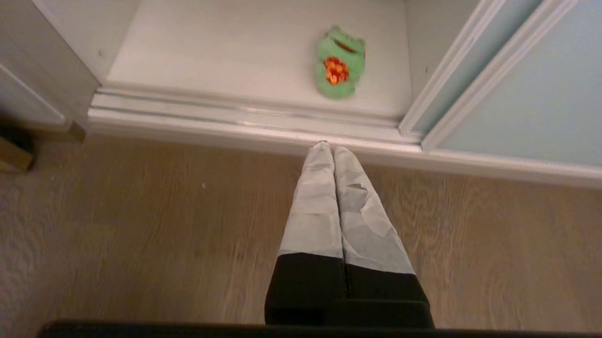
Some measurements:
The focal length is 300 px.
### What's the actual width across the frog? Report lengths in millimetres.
That'd be about 112 mm.

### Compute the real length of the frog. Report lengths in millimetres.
About 164 mm, I think.

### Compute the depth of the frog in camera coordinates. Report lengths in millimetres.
I'd say 710 mm.

